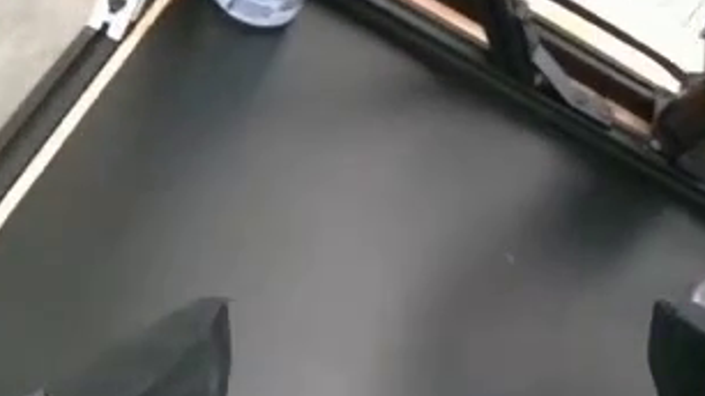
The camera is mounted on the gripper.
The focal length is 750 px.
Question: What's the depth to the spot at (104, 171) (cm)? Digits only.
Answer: 38.2

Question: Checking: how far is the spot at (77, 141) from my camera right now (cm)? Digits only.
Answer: 38.5

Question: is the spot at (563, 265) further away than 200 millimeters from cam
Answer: yes

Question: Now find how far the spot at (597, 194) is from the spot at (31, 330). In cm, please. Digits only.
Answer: 35.3

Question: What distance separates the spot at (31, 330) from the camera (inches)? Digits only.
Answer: 13.2

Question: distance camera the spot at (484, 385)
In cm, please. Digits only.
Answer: 40.1

